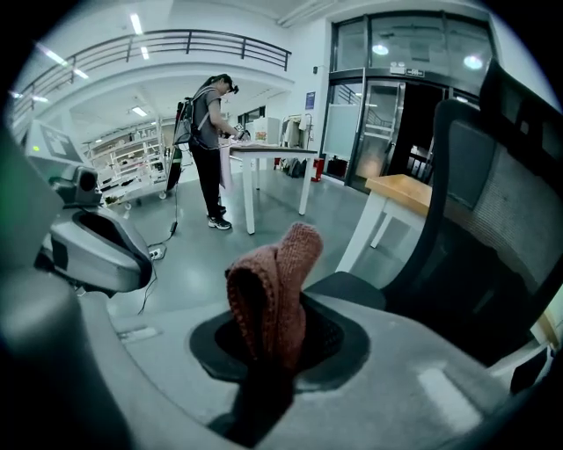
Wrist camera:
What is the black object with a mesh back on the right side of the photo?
It is an office chair.
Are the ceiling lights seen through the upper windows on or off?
The ceiling lights are on.
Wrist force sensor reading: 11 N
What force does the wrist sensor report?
11 N
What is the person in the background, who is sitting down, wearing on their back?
A backpack, but the person is standing.
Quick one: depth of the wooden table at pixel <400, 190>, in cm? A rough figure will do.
27 cm
